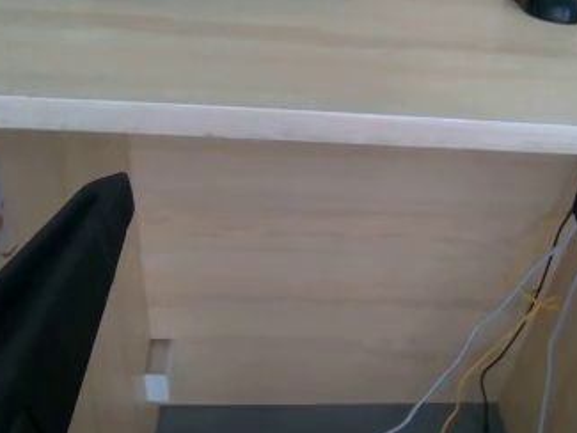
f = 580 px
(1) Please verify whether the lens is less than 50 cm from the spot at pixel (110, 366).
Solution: No.
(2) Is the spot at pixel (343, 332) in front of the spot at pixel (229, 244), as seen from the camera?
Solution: No.
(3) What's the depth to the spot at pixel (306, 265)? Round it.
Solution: 103 cm.
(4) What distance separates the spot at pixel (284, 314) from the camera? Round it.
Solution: 111 cm.
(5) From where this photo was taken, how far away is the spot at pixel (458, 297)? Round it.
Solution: 109 cm.
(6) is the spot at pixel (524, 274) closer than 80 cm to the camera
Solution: No.
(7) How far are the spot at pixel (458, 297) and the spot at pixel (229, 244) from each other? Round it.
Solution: 45 cm.
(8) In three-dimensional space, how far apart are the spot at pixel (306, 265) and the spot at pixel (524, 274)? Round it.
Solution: 41 cm.
